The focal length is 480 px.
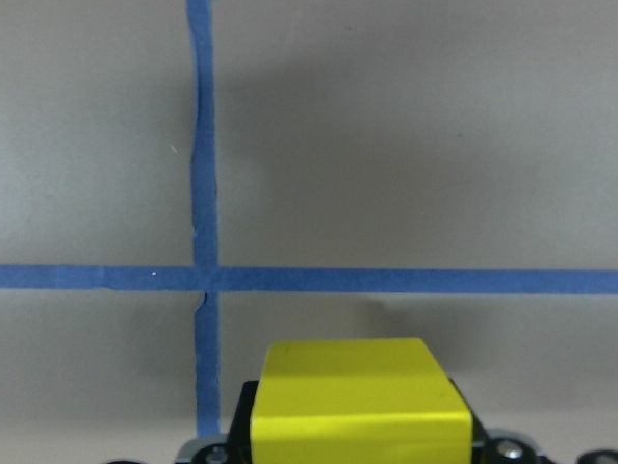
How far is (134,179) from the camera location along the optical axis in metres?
0.185

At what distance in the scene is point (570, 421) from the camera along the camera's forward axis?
0.648ft

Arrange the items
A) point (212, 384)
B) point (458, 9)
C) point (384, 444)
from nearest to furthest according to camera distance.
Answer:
point (384, 444) → point (458, 9) → point (212, 384)

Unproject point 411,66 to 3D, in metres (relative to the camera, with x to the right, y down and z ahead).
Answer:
(0.038, -0.062, 0.178)

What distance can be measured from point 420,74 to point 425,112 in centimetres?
1.4

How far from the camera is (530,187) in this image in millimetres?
184

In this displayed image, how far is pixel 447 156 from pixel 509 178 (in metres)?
0.025

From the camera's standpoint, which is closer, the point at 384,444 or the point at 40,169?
the point at 384,444

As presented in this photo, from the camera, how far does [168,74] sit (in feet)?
0.589

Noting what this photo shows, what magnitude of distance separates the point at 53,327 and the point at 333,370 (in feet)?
0.424

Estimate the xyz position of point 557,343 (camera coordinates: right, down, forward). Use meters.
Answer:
(0.100, 0.045, 0.193)

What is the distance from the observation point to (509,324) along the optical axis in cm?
19.2

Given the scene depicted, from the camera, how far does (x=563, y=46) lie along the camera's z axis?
0.577 feet

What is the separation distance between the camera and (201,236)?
18.8cm

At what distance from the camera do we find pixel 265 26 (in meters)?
0.177

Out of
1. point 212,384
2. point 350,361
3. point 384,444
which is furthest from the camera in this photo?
point 212,384

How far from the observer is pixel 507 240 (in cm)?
18.7

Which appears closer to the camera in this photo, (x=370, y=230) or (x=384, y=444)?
(x=384, y=444)

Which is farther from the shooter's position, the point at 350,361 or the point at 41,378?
the point at 41,378

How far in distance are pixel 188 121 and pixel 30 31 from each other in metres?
0.066

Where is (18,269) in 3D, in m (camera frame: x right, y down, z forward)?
(-0.115, 0.015, 0.191)

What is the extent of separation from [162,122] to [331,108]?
0.064m

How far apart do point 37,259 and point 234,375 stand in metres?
0.090
